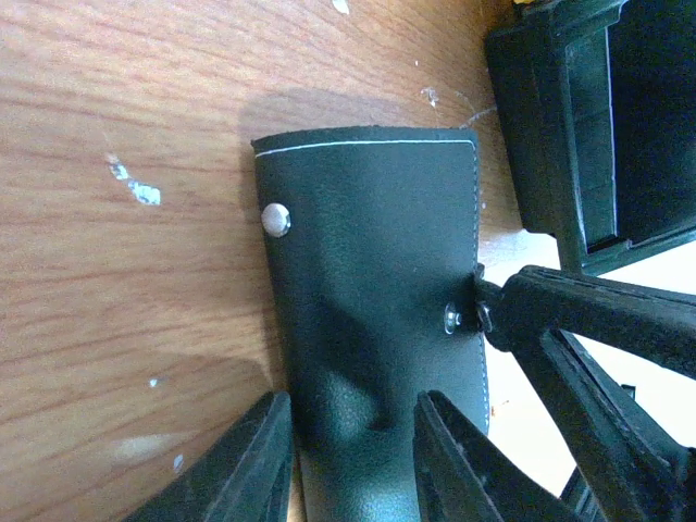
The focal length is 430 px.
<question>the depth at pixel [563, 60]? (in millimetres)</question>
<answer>142mm</answer>
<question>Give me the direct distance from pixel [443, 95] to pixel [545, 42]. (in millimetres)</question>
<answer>36mm</answer>
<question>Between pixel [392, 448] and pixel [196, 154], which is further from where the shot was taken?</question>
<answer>Pixel [392, 448]</answer>
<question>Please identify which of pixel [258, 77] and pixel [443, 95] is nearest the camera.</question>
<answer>Pixel [258, 77]</answer>
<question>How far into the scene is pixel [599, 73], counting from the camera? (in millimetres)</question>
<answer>148mm</answer>
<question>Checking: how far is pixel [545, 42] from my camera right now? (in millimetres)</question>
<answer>139mm</answer>
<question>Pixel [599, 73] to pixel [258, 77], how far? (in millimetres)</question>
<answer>126mm</answer>
